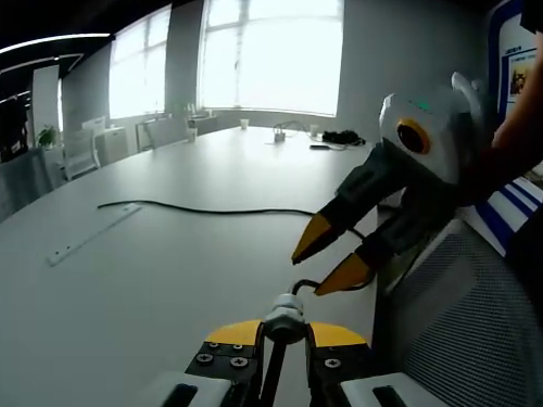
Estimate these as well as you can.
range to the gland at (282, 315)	10.4 centimetres
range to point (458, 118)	9.9 centimetres
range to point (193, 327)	25.3 centimetres
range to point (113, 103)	376.8 centimetres
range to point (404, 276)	28.4 centimetres
